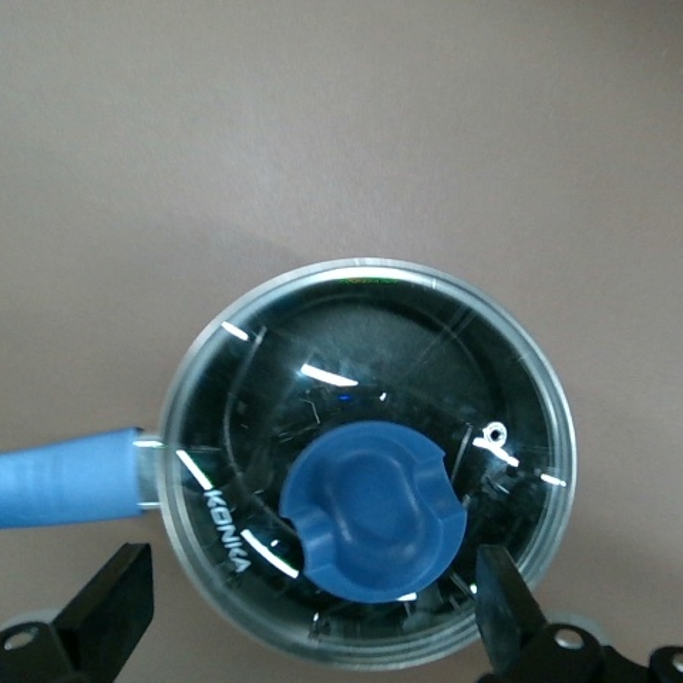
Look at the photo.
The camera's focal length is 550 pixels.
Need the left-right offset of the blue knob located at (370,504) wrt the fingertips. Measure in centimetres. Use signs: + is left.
-1.7
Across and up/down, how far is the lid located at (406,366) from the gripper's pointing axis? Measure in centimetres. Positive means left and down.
[-3.8, -4.2]
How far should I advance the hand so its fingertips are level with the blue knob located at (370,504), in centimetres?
2.7
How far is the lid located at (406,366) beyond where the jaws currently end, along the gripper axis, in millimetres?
122
